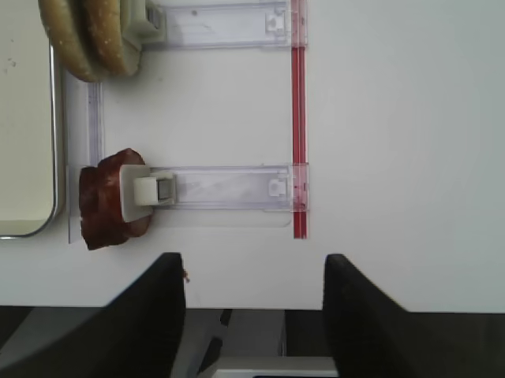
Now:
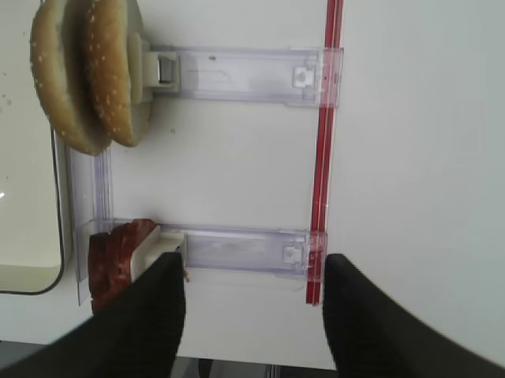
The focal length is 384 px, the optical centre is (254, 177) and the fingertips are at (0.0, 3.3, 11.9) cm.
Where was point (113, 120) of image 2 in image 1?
[104, 32]
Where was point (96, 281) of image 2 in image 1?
[86, 200]
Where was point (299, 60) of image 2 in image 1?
[270, 8]
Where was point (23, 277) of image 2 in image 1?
[15, 225]
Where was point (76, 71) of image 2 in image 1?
out of view
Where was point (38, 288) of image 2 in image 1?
[29, 230]
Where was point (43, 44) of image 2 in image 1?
out of view
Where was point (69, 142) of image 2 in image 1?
[65, 54]
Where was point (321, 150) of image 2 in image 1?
[296, 87]
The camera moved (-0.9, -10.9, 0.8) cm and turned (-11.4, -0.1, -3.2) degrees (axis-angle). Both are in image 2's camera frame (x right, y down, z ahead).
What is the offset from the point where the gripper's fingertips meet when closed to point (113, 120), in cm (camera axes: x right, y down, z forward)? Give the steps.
In image 1: (104, 32)
Lens distortion: small
Corrected for the turn = (104, 32) rotated by (11.4, 0.1, 3.2) degrees = (100, -73)
Shift in y = -73 - 120 = -193 px
Pixels from centre = -73 - 177 = -250 px
Depth = (focal length * move down - pixels from centre * move ahead) / shift = (384 * (-10.9) - (-250) * 0.8) / (-193) = (-4185.6 - (-200)) / (-193) = -3985.6 / (-193) = 20.7 cm
Right of the camera = (x - centre x) * depth / focal length = (113 - 254) * 20.7 / 384 = -7.6 cm
Down from the camera = (y - centre y) * depth / focal length = (120 - 177) * 20.7 / 384 = -3.1 cm
From the fingertips = (right, down, depth) - fingertips = (-7.6, -3.1, 20.7) - (0.0, 3.3, 11.9) = (-7.6, -6.4, 8.8) cm
Would the fingertips close on that exact spot? no
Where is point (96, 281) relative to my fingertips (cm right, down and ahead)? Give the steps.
In image 1: (86, 200)
Lens distortion: small
Corrected for the turn = (86, 200) rotated by (11.4, 0.1, 3.2) degrees = (86, 114)
Shift in y = 114 - 281 = -167 px
Pixels from centre = 114 - 177 = -63 px
Depth = (focal length * move down - pixels from centre * move ahead) / shift = (384 * (-10.9) - (-63) * 0.8) / (-167) = (-4185.6 - (-50.4)) / (-167) = -4135.2 / (-167) = 24.8 cm
Right of the camera = (x - centre x) * depth / focal length = (96 - 254) * 24.8 / 384 = -10.2 cm
Down from the camera = (y - centre y) * depth / focal length = (281 - 177) * 24.8 / 384 = 6.7 cm
From the fingertips = (right, down, depth) - fingertips = (-10.2, 6.7, 24.8) - (0.0, 3.3, 11.9) = (-10.2, 3.4, 12.9) cm
Would the fingertips close on that exact spot? no
